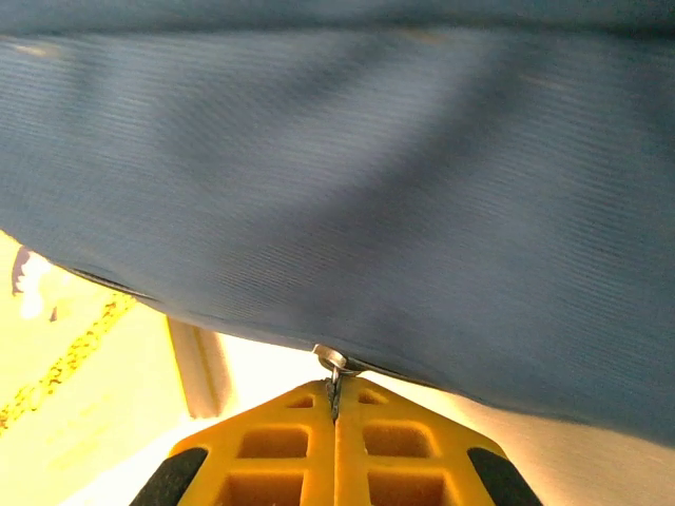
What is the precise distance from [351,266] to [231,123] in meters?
0.030

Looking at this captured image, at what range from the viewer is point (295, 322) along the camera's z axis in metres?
0.086

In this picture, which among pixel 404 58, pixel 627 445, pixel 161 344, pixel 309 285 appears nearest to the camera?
pixel 404 58

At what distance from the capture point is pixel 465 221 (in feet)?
0.205

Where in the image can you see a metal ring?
(331, 361)

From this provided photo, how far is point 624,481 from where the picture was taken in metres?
0.116

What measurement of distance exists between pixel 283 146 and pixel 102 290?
0.196 metres

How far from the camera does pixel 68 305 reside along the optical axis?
0.748 feet

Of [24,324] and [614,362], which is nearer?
[614,362]

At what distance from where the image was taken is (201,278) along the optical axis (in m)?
0.082

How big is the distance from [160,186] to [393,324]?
49 millimetres

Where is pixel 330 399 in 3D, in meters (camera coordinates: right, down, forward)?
(-0.001, 0.029, 0.081)

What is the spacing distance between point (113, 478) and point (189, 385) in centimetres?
5.9

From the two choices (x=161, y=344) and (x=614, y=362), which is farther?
(x=161, y=344)

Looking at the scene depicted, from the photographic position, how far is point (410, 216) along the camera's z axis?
0.064m

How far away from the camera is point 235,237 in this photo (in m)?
0.073

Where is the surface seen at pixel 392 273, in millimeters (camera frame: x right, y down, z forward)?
(10, 4, 71)

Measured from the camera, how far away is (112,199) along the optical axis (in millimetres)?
75
